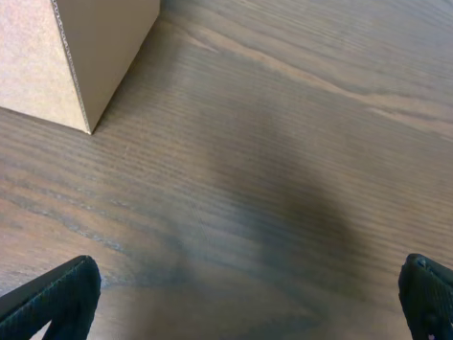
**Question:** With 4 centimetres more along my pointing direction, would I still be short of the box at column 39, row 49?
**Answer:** Yes

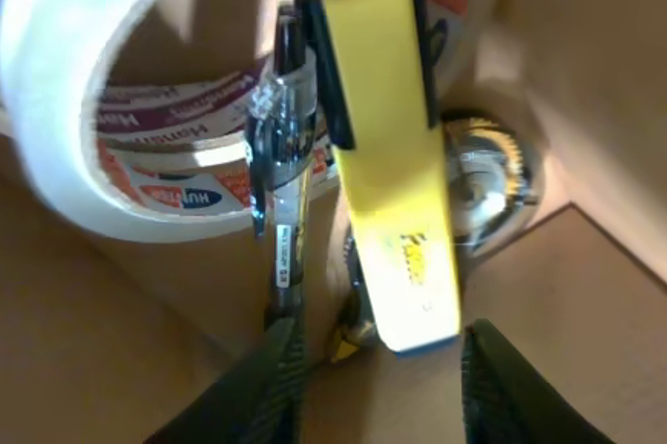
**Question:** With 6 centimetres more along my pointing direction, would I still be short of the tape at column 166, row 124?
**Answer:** No

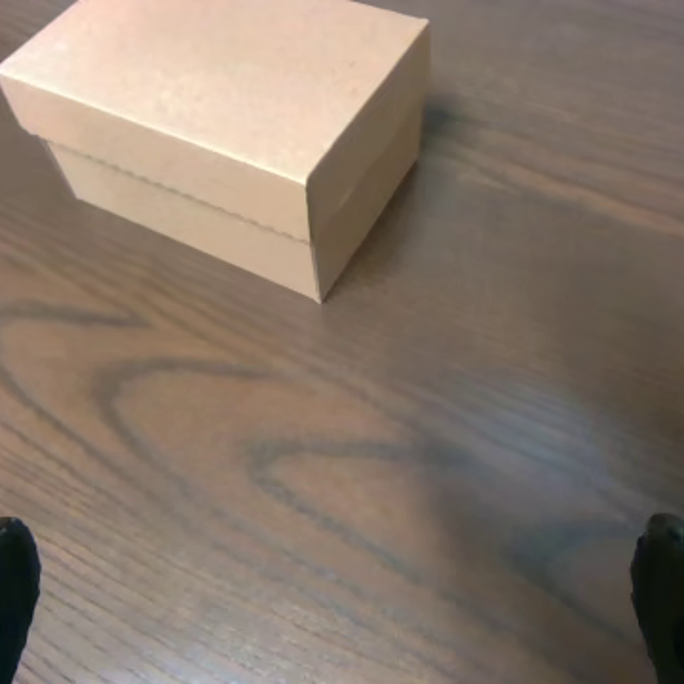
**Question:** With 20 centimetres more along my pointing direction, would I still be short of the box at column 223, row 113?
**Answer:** Yes

